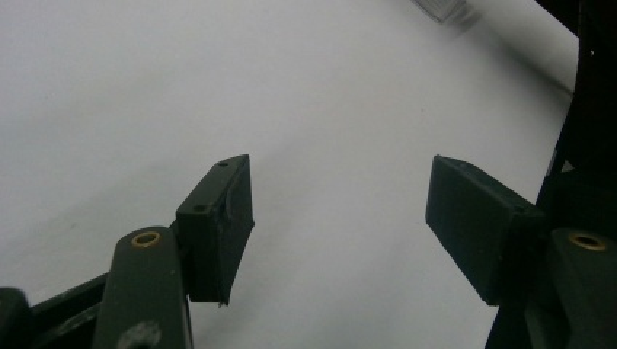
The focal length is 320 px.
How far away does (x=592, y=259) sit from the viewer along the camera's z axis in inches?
2.30

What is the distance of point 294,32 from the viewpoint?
23.4cm

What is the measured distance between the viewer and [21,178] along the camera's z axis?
0.434 feet

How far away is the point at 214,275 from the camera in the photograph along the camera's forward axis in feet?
0.240

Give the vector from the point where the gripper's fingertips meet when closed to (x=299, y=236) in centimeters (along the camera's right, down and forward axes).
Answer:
(-1.5, 3.0, 5.4)

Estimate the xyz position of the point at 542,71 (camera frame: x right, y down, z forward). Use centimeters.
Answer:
(26.3, -11.6, 35.3)

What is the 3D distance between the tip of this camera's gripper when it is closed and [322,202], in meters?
0.069

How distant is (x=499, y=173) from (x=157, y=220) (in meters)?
0.245

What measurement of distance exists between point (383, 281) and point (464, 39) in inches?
10.85

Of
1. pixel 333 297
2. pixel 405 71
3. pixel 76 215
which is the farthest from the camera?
pixel 405 71

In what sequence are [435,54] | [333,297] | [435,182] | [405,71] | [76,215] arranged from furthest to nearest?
1. [435,54]
2. [405,71]
3. [333,297]
4. [76,215]
5. [435,182]

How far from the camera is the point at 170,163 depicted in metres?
0.158

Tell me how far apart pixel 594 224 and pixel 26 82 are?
392 millimetres

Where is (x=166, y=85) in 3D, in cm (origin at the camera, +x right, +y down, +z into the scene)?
(-8.0, -5.0, 17.7)

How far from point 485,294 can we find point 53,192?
0.539 feet

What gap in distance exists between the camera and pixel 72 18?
0.174 metres

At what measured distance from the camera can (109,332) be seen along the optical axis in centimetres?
4.7

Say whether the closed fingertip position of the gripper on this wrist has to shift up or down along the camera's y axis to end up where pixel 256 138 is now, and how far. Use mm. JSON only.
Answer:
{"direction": "up", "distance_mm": 23}

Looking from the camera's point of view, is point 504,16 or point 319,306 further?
point 504,16

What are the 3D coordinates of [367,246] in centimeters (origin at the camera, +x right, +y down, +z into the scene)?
(3.3, 4.0, 17.7)

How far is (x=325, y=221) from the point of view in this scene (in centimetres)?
17.4

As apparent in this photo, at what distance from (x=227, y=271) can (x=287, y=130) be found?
0.412 ft

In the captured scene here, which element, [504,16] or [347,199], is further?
[504,16]

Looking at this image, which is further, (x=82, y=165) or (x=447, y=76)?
(x=447, y=76)

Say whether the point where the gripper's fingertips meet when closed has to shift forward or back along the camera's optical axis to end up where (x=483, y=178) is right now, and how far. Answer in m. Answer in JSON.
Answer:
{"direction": "back", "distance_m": 0.028}

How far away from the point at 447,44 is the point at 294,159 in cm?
22.2

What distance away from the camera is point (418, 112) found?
9.65 inches
